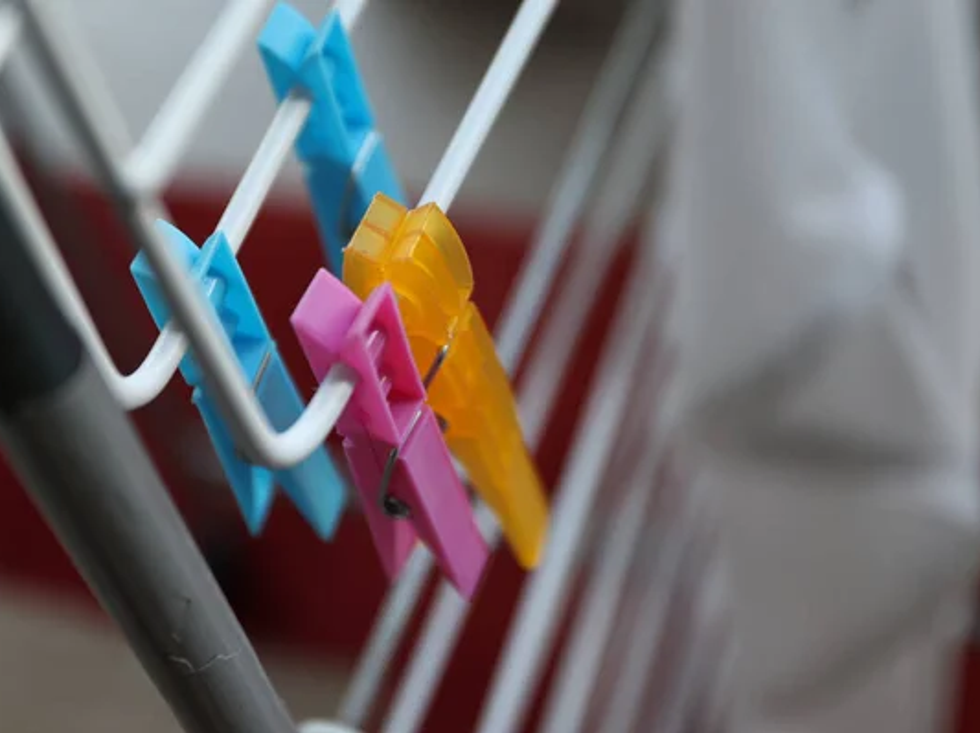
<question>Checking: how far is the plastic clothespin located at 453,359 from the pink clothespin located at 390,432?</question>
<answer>2.8 cm.</answer>
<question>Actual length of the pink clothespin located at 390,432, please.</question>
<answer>6.2 cm.</answer>
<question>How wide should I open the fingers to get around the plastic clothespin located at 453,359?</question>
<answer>1.4 cm.</answer>
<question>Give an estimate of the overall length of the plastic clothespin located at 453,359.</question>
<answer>7.3 cm.</answer>
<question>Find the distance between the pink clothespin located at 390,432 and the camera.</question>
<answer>29.6 cm.</answer>
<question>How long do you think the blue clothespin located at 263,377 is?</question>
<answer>6.1 cm.</answer>
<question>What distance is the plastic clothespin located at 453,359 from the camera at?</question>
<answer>31.9 cm.</answer>
